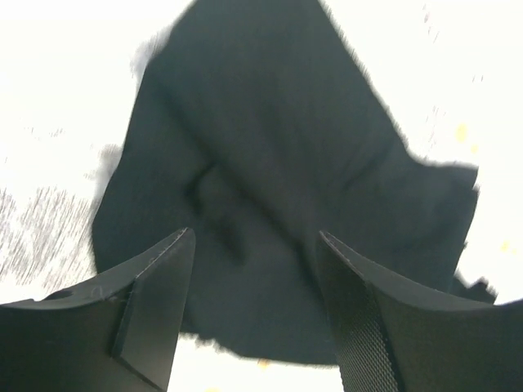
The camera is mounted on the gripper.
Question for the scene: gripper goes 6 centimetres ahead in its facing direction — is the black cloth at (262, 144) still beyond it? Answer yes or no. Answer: Yes
